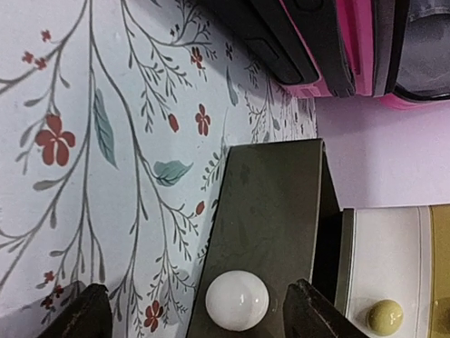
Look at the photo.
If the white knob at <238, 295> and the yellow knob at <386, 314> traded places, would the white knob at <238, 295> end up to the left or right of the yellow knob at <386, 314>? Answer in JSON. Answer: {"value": "right"}
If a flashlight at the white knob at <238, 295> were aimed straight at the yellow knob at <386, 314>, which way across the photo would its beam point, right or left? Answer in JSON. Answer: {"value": "right"}
